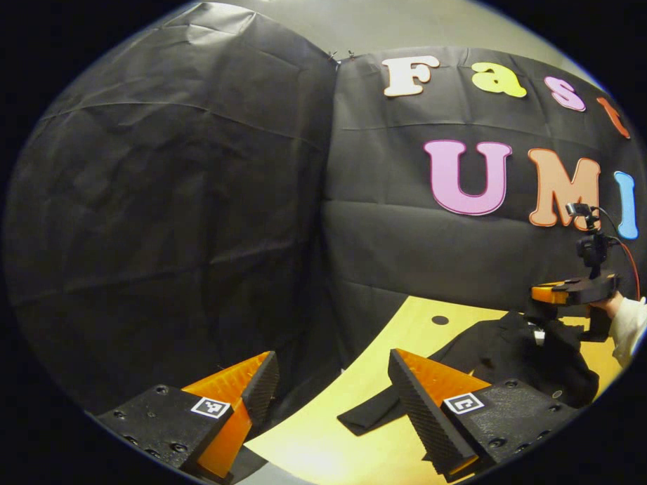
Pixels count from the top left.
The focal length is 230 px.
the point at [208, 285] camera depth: 44.4 centimeters
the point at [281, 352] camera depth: 66.7 centimeters
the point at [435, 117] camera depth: 63.7 centimeters
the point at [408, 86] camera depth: 67.7 centimeters
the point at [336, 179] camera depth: 92.0 centimeters
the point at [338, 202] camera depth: 91.5 centimeters
